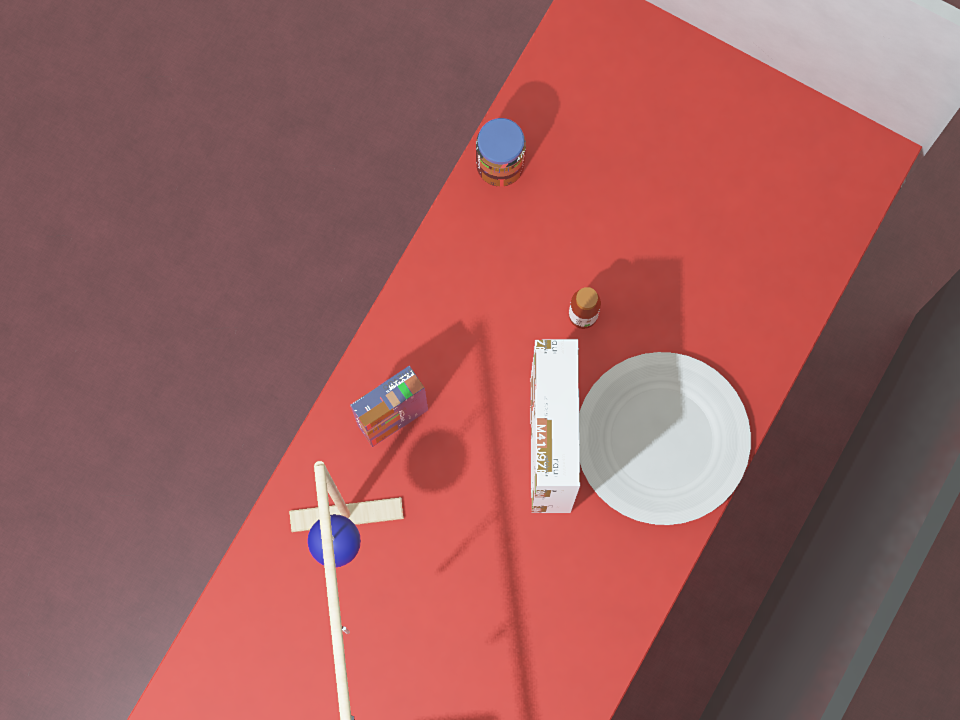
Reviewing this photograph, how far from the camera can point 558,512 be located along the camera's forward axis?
278.1 cm

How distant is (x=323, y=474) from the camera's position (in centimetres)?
231.5

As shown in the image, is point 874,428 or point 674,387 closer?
point 674,387

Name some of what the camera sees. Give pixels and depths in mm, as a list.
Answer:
- plate [663,438]: 2803 mm
- ball [341,540]: 2415 mm

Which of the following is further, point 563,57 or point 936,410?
point 563,57

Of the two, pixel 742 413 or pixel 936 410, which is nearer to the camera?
pixel 936 410

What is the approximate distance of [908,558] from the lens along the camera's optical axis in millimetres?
2193

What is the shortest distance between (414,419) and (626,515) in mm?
334

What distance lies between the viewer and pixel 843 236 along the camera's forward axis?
286.7 centimetres

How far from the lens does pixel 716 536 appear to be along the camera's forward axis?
3.580 metres

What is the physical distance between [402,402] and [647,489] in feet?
1.297

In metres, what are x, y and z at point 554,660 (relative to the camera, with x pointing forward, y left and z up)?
(2.744, -0.105, -0.423)

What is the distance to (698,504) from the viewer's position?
277.4cm

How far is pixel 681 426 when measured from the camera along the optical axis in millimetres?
2807

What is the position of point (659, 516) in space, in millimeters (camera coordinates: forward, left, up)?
(2770, -255, -222)

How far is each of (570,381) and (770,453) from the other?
116.2 cm

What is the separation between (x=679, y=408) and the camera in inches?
110.71

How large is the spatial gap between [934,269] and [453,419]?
127.4cm
